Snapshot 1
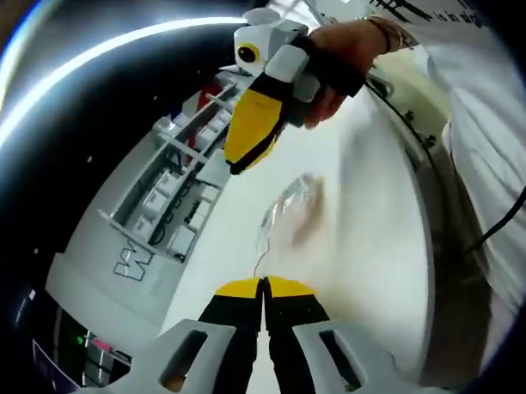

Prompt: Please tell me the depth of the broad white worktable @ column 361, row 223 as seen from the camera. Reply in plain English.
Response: About 0.11 metres from the camera.

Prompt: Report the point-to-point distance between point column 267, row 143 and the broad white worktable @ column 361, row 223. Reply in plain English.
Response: Just about 0.09 metres.

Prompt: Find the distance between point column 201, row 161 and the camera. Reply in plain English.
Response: It's roughly 2.66 metres from the lens.

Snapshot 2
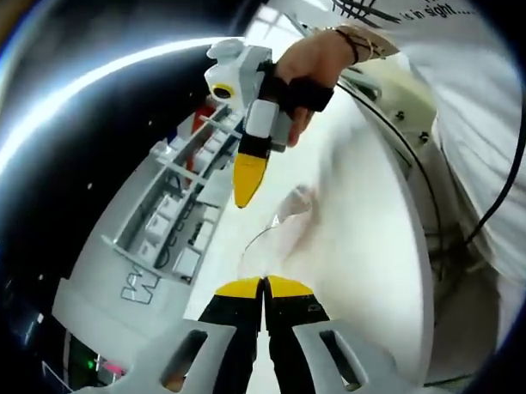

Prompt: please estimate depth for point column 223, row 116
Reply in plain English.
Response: Its depth is about 4.44 metres.

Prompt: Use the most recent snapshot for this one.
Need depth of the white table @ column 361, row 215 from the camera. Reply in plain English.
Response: 0.12 metres or so.

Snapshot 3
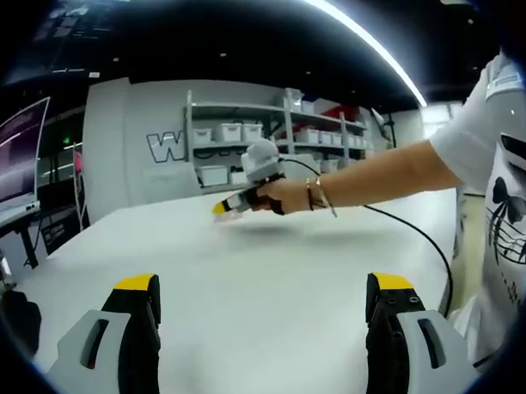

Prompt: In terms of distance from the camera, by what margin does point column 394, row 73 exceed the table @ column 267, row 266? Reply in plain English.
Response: Depth difference is 2.24 metres.

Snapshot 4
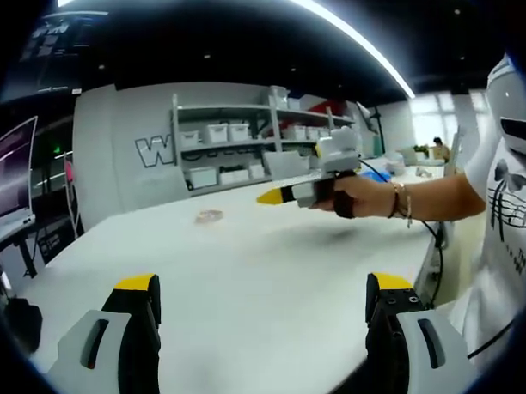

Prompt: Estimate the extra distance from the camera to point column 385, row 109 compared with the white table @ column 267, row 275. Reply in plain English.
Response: Roughly 3.87 metres farther from the camera.

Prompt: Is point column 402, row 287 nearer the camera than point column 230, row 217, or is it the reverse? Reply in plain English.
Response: That's point column 402, row 287.

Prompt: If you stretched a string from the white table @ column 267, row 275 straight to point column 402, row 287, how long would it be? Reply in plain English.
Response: Around 0.17 metres, point to point.

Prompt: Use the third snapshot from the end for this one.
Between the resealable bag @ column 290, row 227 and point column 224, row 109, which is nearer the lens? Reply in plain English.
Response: The resealable bag @ column 290, row 227 is the nearer one.

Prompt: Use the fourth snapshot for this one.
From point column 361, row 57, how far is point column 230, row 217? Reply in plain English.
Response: About 3.95 metres, straight-line.

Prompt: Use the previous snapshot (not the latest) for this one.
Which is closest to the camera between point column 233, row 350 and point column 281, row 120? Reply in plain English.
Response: Point column 233, row 350, I think.

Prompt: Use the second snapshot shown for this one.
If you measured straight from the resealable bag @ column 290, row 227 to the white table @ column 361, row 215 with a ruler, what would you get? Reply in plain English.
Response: I'd say 0.11 metres.

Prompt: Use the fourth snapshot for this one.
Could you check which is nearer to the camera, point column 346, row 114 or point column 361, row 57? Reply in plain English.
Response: Should be point column 361, row 57.

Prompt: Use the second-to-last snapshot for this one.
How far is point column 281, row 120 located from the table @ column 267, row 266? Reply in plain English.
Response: Somewhere around 3.44 metres.

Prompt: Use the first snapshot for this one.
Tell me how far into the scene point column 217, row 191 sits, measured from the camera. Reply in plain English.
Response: Its depth is about 2.98 metres.

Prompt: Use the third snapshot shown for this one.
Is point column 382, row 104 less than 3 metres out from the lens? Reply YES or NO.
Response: NO

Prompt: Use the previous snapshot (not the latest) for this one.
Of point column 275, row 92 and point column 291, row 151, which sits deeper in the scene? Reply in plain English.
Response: Point column 275, row 92 is further away.

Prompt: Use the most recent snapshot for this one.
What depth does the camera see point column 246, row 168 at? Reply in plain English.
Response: Maybe 3.09 metres.

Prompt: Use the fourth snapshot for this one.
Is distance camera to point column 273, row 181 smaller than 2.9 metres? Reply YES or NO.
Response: YES

